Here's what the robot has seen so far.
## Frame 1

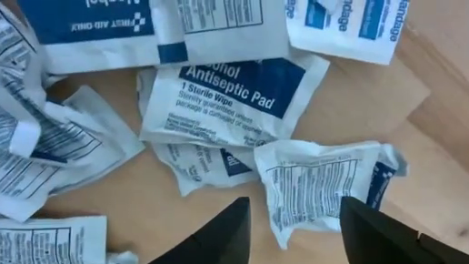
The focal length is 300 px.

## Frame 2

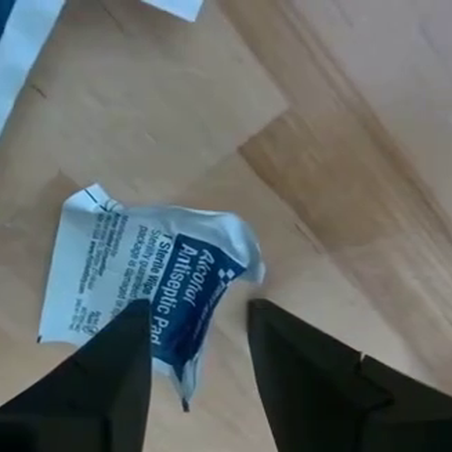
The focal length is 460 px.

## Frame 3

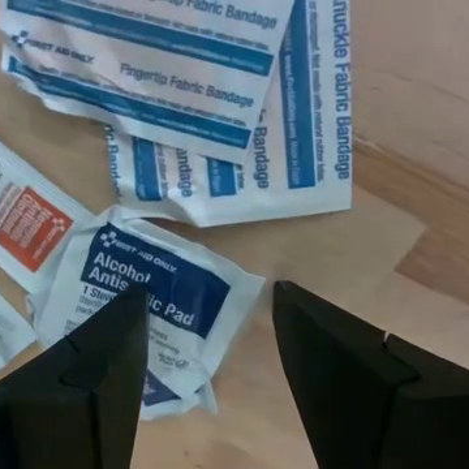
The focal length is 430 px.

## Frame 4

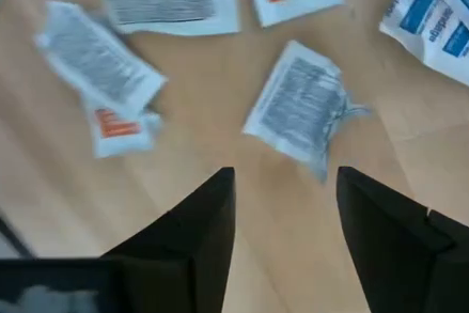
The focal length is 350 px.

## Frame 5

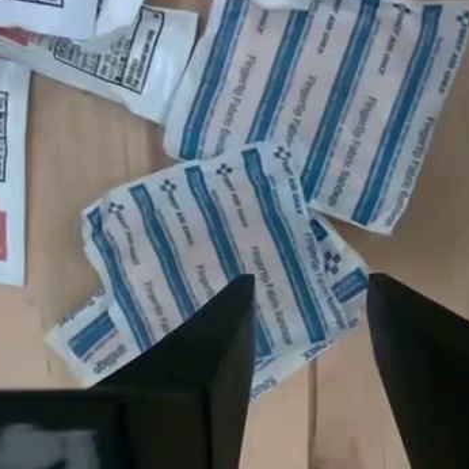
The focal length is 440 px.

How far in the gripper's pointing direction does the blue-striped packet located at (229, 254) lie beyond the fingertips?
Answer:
1.3 centimeters
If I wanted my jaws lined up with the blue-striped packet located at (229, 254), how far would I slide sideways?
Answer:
left by 2.4 centimeters
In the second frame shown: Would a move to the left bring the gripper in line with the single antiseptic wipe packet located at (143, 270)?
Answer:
yes
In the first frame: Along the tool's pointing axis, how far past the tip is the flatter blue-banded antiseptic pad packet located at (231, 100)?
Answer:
0.8 centimeters
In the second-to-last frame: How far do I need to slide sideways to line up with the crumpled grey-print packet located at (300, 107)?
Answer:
right by 0.6 centimeters
